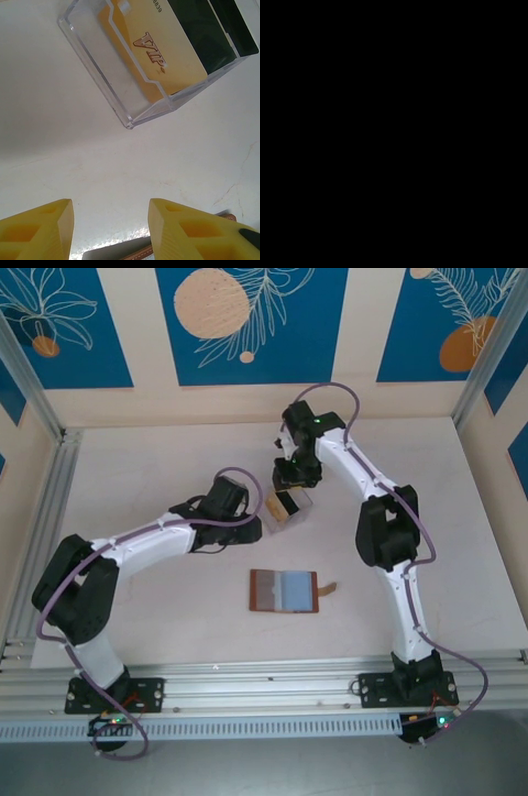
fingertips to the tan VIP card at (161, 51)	0.117 meters
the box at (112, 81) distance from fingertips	0.117 meters
